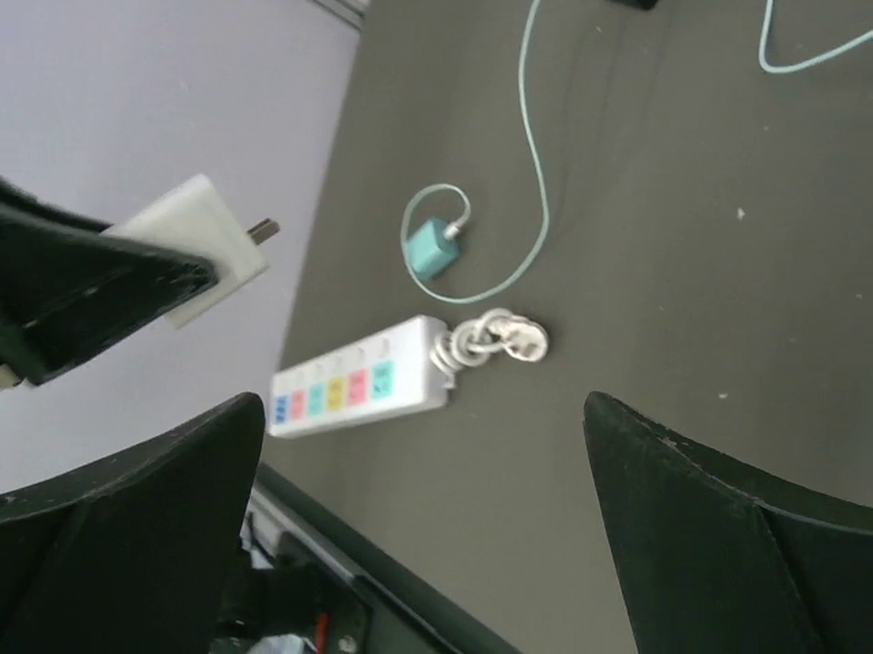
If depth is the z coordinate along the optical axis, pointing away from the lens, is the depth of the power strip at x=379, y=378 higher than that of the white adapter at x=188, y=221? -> yes
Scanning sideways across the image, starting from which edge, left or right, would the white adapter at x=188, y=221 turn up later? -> right
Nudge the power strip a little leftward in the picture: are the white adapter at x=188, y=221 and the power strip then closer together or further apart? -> closer together
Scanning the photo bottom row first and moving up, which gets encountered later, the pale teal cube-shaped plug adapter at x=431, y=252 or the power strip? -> the pale teal cube-shaped plug adapter
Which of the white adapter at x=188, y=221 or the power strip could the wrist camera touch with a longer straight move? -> the power strip
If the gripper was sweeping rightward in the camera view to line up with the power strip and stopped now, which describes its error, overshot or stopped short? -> overshot
